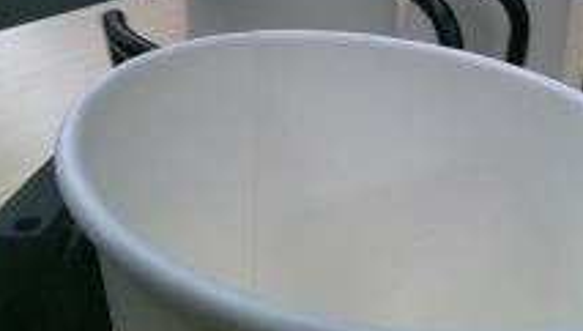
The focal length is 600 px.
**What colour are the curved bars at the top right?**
black

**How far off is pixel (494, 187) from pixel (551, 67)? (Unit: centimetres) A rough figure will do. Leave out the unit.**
15

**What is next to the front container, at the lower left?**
a dark part with a round hole

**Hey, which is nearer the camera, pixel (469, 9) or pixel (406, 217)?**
pixel (406, 217)

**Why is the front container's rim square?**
The front container's rim is rounded, not square.

